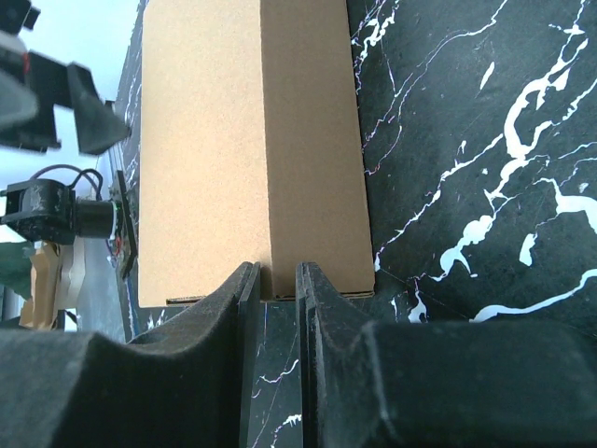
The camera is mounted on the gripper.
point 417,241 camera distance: 16 cm
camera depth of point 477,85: 15 cm
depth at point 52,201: 51 cm
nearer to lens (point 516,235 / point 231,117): point 516,235
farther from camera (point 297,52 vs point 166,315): point 166,315
